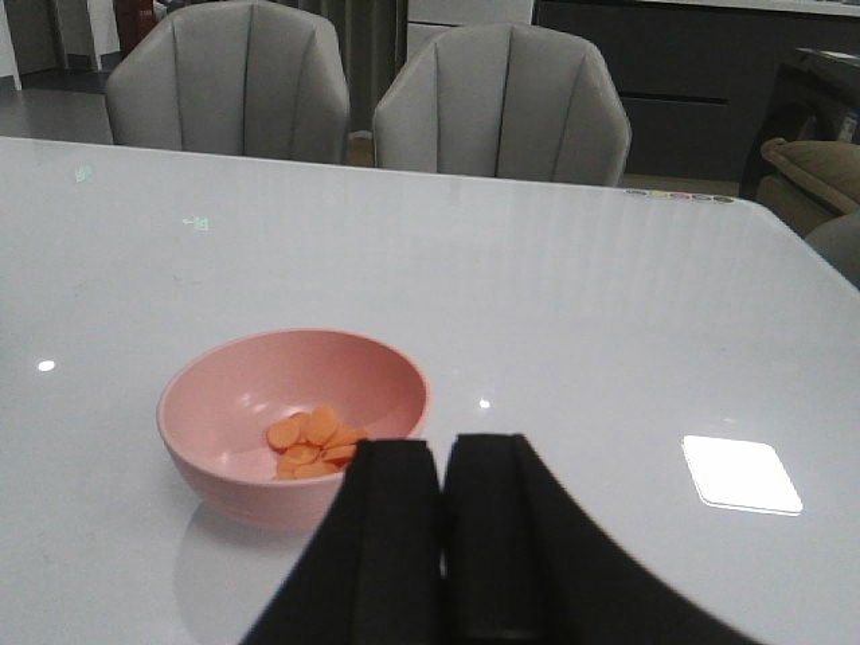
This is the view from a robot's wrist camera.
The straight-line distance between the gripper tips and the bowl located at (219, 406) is 28 centimetres.
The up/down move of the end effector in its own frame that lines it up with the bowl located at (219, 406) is 11 centimetres down.
